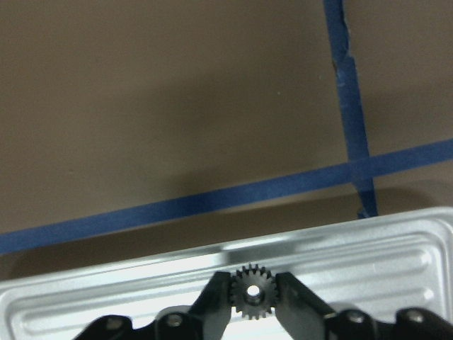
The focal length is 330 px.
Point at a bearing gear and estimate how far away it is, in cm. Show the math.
Pixel: (253, 287)
Edge pixels: (254, 267), (254, 316)
Size in pixels = 316 - 267 = 49 px
True size: about 2.0 cm
Distance = focal length * true size / size in pixels = 330 * 2.0 / 49 = 13.5 cm
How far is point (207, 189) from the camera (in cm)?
15.9
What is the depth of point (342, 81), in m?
0.151
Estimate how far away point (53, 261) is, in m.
0.167
